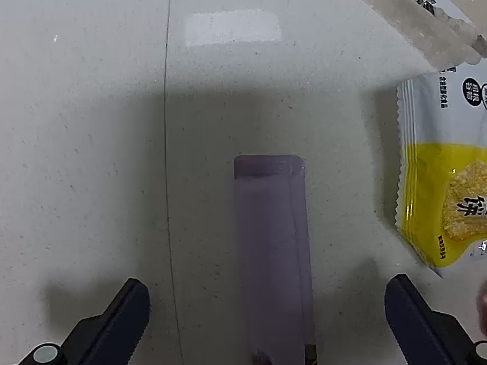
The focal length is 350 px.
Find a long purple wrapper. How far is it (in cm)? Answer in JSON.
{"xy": [276, 276], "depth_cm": 12.6}
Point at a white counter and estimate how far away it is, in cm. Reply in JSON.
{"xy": [42, 105], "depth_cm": 13.6}
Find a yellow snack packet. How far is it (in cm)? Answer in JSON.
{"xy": [467, 173], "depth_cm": 10.5}
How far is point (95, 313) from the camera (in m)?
0.117
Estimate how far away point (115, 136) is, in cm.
13.5
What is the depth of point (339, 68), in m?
0.150
